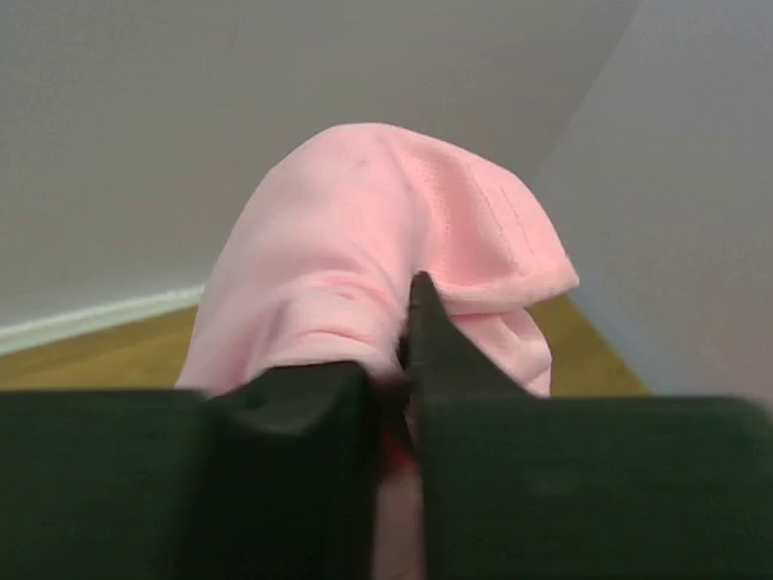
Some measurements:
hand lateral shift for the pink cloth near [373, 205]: left 5 millimeters
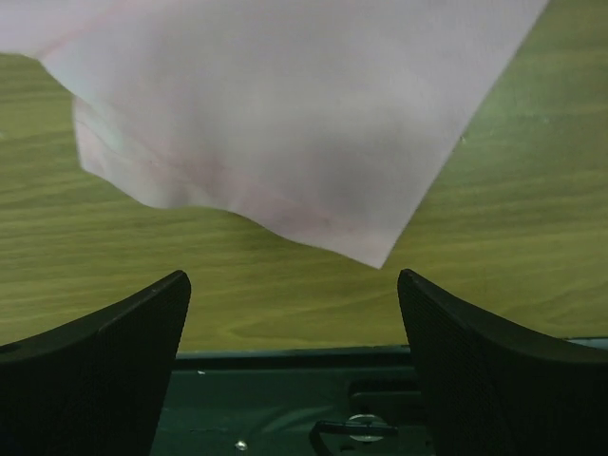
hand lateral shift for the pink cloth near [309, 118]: right 7 millimeters
